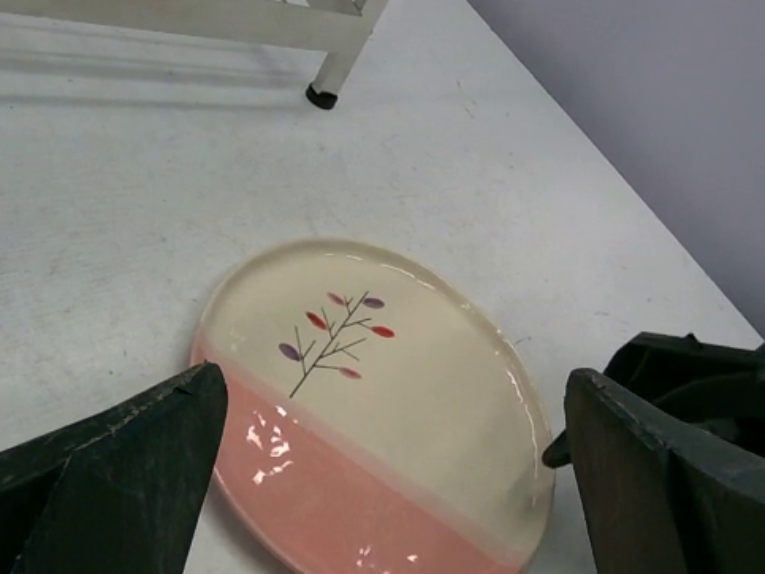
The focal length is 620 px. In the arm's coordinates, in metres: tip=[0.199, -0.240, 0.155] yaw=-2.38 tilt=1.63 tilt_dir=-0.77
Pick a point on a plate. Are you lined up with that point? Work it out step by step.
Plate: pixel (385, 438)
Where the gripper would land if it went straight down: (201, 572)
Gap right in the image ≈ 0.075 m
Gap up in the image ≈ 0.082 m
Image right, in the arm's axes = (cos(yaw), sin(yaw)) = (cos(-2.38), sin(-2.38)) = (-0.724, -0.690)
Image up, in the arm's axes = (-sin(yaw), cos(yaw)) = (0.690, -0.724)
Move = gap right · image right + gap up · image up = 0.075 · (-0.724, -0.690) + 0.082 · (0.690, -0.724) = (0.002, -0.111) m
New position = tip + move = (0.199, -0.240) + (0.002, -0.111) = (0.201, -0.351) m
Length of the move = √(0.002² + (-0.111)²) = 0.111 m
Lined up (within 0.02 m)? 0.111 ≥ 0.02, so no
